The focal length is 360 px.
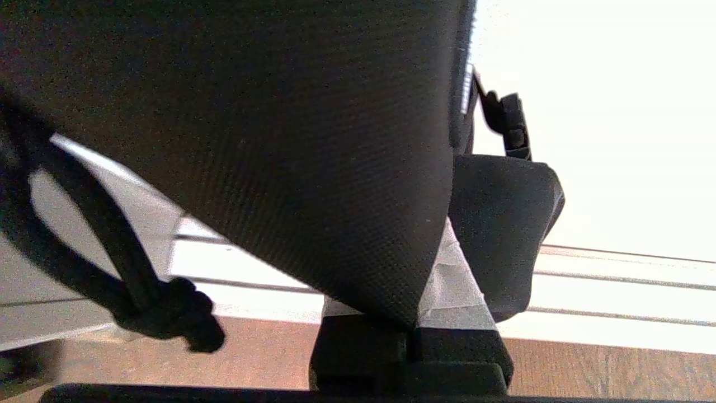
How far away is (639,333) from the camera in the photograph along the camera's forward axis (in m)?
0.391

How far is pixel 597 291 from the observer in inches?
15.56

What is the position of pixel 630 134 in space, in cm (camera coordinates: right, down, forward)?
(32.7, -8.8, 43.4)

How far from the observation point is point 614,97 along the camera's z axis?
0.442 metres

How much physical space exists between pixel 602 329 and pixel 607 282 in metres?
0.051

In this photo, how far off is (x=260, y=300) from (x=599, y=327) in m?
0.362

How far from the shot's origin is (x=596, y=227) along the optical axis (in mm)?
407

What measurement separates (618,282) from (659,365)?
155 millimetres

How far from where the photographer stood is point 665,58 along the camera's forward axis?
46.1 centimetres

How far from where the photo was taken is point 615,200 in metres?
0.415

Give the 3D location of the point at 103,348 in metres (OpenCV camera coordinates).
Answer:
(-0.283, 0.156, 0.393)

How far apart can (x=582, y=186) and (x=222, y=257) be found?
40.5 cm

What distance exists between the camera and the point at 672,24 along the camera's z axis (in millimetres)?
473

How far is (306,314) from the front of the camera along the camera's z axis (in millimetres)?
362

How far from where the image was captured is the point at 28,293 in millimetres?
194

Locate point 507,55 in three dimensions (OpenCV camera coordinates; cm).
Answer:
(17.9, -18.4, 43.8)

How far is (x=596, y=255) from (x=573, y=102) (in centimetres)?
18.3

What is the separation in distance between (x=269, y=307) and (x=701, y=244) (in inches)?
19.35
